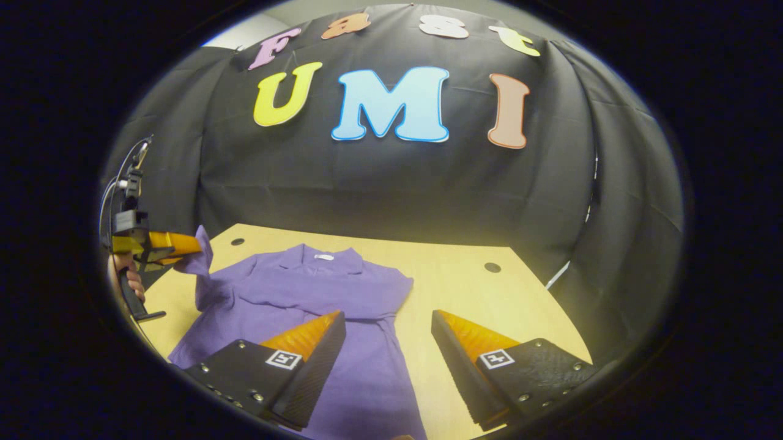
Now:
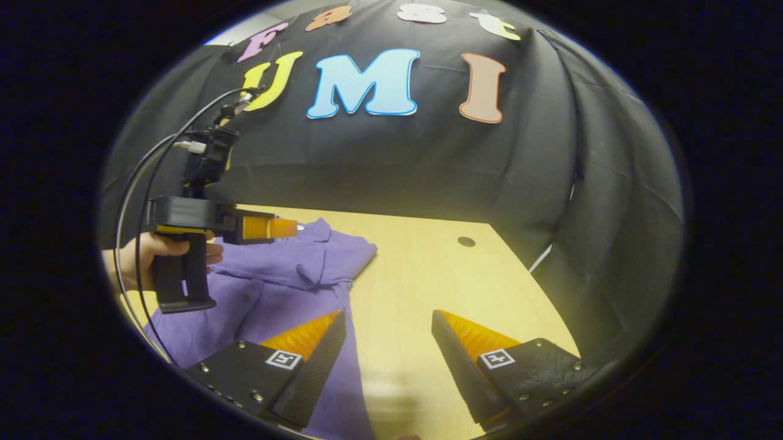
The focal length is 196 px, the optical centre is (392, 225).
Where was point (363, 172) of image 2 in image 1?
[391, 199]
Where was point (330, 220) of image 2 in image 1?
[359, 250]
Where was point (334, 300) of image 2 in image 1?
[380, 334]
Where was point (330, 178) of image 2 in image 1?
[356, 204]
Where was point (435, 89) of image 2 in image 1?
[464, 113]
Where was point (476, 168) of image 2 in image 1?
[501, 194]
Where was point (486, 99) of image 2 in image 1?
[512, 124]
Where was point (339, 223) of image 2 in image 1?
[367, 252]
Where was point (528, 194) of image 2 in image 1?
[547, 217]
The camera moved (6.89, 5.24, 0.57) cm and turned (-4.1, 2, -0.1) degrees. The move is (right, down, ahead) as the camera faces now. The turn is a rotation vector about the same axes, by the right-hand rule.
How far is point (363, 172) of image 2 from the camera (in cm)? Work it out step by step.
In image 1: (391, 199)
Lens distortion: too large to triangulate
Depth by eye: about 59.6 cm
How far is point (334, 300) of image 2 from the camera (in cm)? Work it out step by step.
In image 1: (380, 334)
Lens distortion: too large to triangulate
Depth by eye: about 30.5 cm
